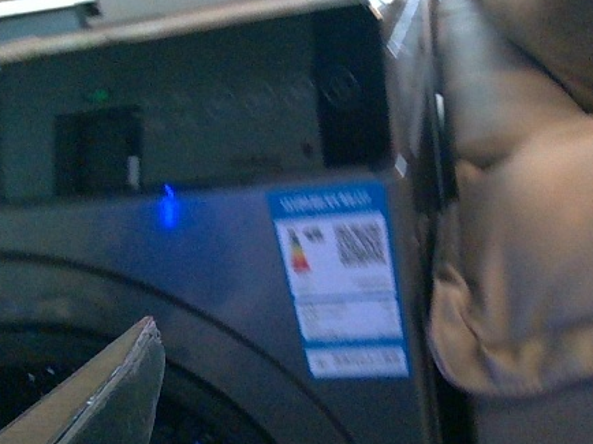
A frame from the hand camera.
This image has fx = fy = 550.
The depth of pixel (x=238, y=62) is 289mm.
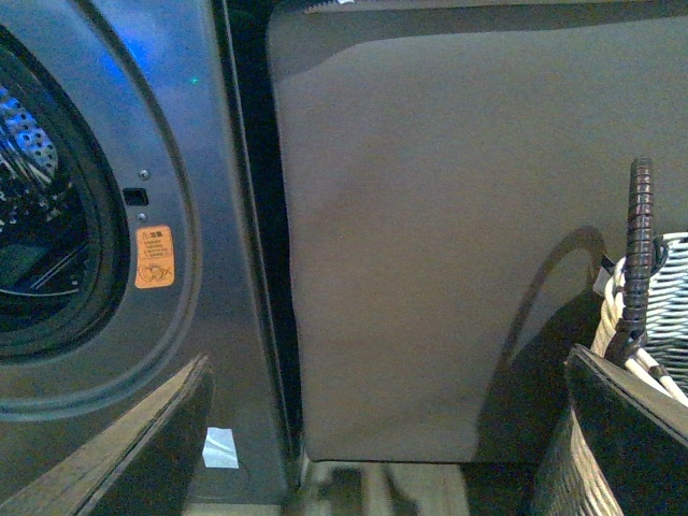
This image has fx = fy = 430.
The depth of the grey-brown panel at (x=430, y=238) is 381mm.
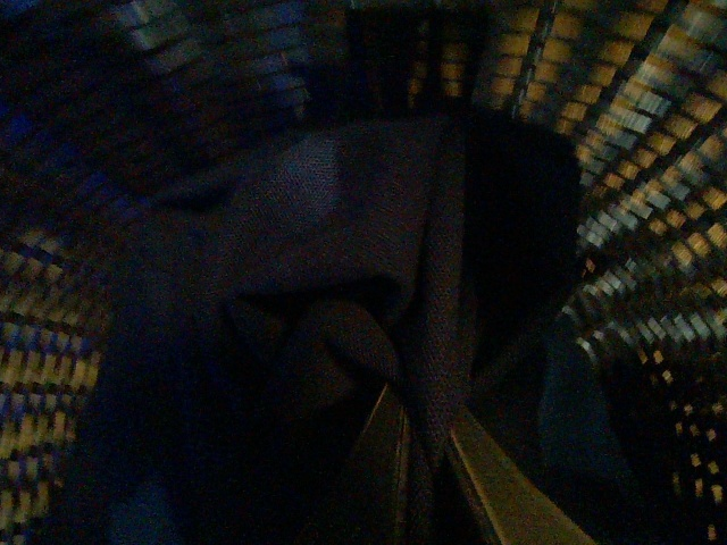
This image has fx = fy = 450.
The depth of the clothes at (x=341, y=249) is 102mm.
